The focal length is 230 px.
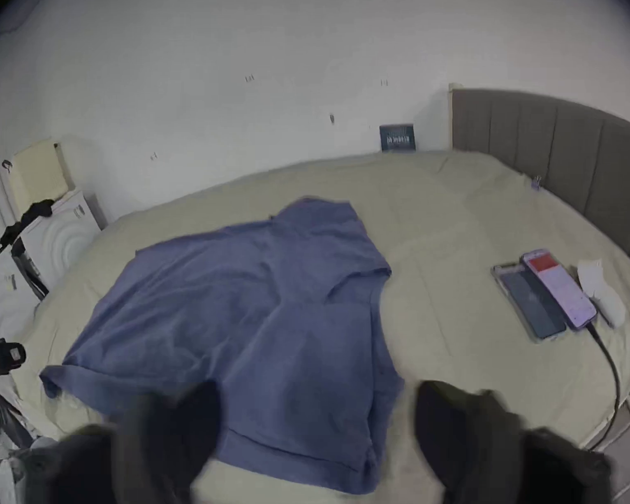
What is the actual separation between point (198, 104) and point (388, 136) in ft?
3.215

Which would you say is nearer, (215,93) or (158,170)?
(215,93)

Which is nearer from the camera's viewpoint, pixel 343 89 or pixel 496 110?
pixel 496 110

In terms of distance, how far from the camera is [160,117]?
3.161 ft

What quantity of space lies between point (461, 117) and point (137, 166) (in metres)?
1.730

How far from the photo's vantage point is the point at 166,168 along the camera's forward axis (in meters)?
1.109

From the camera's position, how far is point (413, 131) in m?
1.050

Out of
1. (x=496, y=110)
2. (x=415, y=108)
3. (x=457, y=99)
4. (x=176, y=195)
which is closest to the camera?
(x=496, y=110)

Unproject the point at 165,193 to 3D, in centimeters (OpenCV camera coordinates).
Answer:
(-87.5, -36.2, 117.7)

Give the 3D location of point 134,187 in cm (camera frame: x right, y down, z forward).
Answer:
(-110.8, -42.6, 114.0)

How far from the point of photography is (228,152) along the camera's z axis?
1.097m

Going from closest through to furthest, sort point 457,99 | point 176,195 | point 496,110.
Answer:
1. point 496,110
2. point 457,99
3. point 176,195

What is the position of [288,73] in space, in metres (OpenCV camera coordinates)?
(-0.130, -0.862, 0.916)

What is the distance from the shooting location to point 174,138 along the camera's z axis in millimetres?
1033

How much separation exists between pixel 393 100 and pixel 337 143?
37.1 cm

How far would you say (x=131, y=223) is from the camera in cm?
96.2

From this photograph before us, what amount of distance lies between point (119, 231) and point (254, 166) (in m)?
0.772

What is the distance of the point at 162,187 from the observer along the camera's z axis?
115.8 cm

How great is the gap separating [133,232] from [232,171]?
579mm

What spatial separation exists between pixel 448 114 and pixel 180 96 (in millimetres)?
1390

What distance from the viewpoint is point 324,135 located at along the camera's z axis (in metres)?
1.076

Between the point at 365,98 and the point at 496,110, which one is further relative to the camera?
the point at 365,98

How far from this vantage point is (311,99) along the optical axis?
38.80 inches
